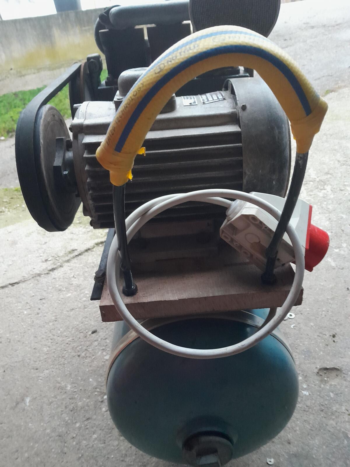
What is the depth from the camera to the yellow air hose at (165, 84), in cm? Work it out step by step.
Edges: (96, 150), (327, 110)
Actual size parallel to the image plane ≈ 22.4 cm
Size in the image = √((327 - 96)² + (150 - 110)²) = 234 px
Focal length ≈ 350 px
Distance = focal length × actual size / size in the image = 350 × 22.4 / 234 = 33.5 cm
